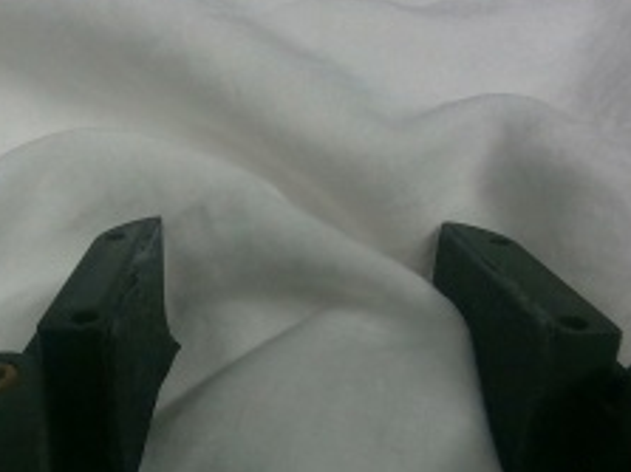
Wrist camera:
Query: So how far away from us is the point at 459,450 in this picture? Answer in a sentence.
Result: The point at 459,450 lies at roughly 8.3 cm from the camera.
Query: How far is the cloth located at 309,380 from where the picture was taken? Answer in a sentence.
Result: The cloth located at 309,380 sits 9.0 cm from the camera.
Query: If you stretched a string from the point at 258,204 straight to the cloth located at 309,380, how long would it be? Answer in a sentence.
Result: The cloth located at 309,380 lies at a distance from the point at 258,204 of about 3.0 cm.
Query: Say how much deeper the point at 406,120 sits than the point at 621,377. Answer in a sentence.
Result: The point at 406,120 is more remote from the camera than the point at 621,377 by 5.2 cm.
